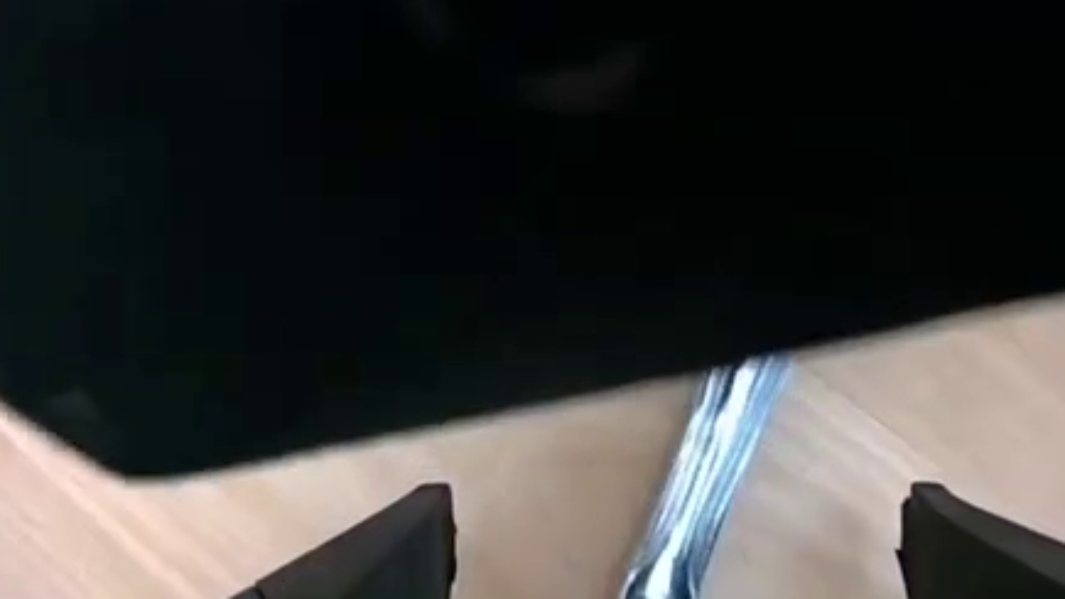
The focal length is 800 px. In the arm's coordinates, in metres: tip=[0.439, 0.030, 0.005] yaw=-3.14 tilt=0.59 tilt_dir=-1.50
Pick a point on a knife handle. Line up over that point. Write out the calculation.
Knife handle: pixel (680, 524)
Spot straight below the gripper: (673, 505)
Error right in the picture ≈ 0.001 m
Error up in the picture ≈ -0.003 m
Picture right, in the arm's axes = (cos(yaw), sin(yaw)) = (cos(-3.14), sin(-3.14)) = (-1.000, -0.002)
Picture up, in the arm's axes = (-sin(yaw), cos(yaw)) = (0.002, -1.000)
Move = error right × picture right + error up × picture up = 0.001 × (-1.000, -0.002) + (-0.003) × (0.002, -1.000) = (-0.001, 0.003) m
Target = tip + move = (0.439, 0.030) + (-0.001, 0.003) = (0.438, 0.033) m
Length of the move = √((-0.001)² + 0.003²) = 0.003 m
Lined up before moving (within 0.02 m)? 0.003 < 0.02, so yes
